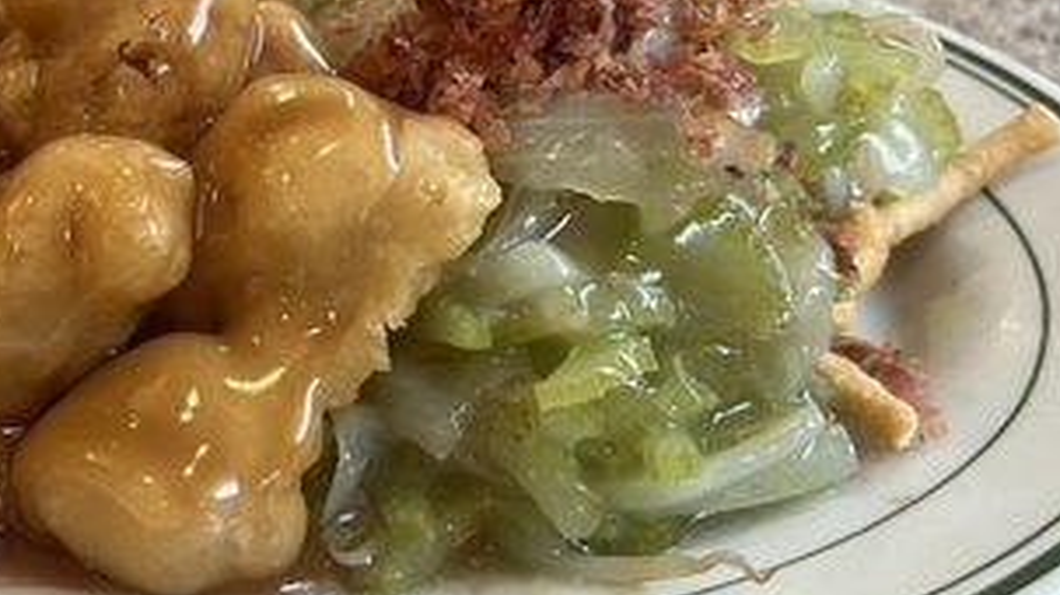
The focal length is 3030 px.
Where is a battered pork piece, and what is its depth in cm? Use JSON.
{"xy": [260, 337], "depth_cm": 41.3}
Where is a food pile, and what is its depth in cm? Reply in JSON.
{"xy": [257, 232], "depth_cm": 41.0}
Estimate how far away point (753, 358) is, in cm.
44.1
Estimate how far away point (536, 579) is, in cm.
41.4
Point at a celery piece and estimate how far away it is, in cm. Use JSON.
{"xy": [596, 372], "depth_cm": 42.1}
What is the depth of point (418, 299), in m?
0.418
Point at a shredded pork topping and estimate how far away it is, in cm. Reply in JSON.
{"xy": [564, 26], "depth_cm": 44.1}
